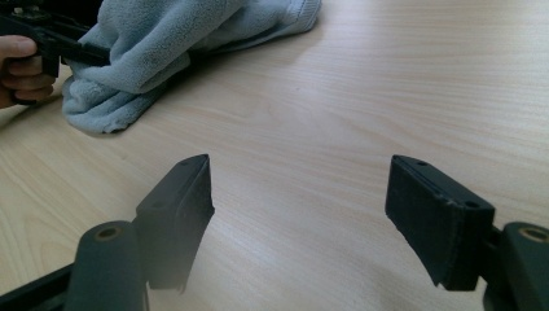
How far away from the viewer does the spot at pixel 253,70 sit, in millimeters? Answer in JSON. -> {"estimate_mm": 300}
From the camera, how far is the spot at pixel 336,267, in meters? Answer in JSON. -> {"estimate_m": 0.141}
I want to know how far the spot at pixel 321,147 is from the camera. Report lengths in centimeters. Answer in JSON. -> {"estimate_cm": 20.0}
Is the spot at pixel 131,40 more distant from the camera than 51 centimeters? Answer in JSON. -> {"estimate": false}
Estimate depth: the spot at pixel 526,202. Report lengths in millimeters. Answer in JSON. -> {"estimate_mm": 140}
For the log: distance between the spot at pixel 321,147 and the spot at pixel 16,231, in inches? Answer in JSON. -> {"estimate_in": 9.6}
